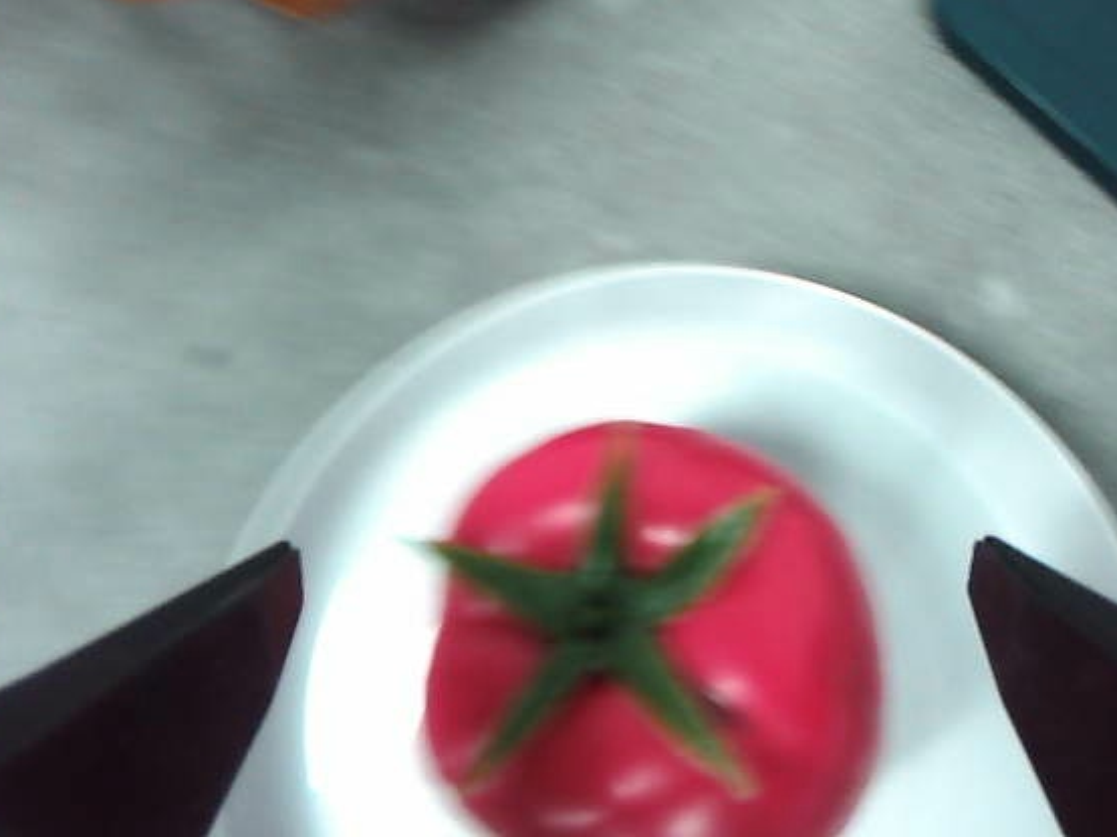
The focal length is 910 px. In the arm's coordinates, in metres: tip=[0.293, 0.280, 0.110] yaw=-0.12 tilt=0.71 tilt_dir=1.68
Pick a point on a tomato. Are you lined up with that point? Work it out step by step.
Tomato: pixel (650, 636)
Where the gripper would land if it went straight down: (654, 574)
Offset right in the image ≈ -0.001 m
Offset up in the image ≈ -0.009 m
Image right, in the arm's axes = (cos(yaw), sin(yaw)) = (cos(-0.12), sin(-0.12)) = (0.993, -0.120)
Image up, in the arm's axes = (-sin(yaw), cos(yaw)) = (0.120, 0.993)
Move = offset right · image right + offset up · image up = -0.001 · (0.993, -0.120) + (-0.009) · (0.120, 0.993) = (-0.002, -0.009) m
Target = tip + move = (0.293, 0.280) + (-0.002, -0.009) = (0.291, 0.271) m
Length of the move = √((-0.002)² + (-0.009)²) = 0.009 m
Lined up (within 0.02 m)? 0.009 < 0.02, so yes
